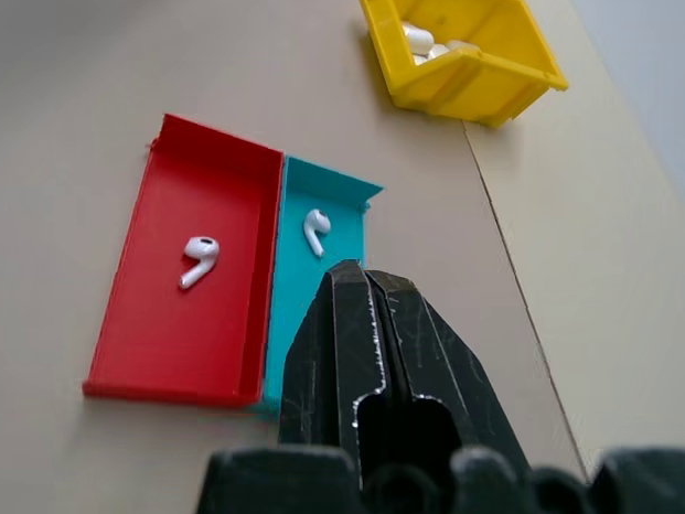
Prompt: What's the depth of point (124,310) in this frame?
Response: Approximately 21.2cm

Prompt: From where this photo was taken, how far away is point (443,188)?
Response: Approximately 38.5cm

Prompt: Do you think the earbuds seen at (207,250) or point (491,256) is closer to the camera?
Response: The earbuds seen at (207,250)

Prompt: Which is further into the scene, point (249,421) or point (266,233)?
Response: Point (266,233)

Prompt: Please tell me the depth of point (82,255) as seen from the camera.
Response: Approximately 21.8cm

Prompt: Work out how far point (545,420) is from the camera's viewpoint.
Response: Approximately 32.2cm

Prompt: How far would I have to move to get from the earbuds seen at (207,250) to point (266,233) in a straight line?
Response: Approximately 3.6cm

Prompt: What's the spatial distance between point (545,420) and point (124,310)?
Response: Approximately 29.4cm

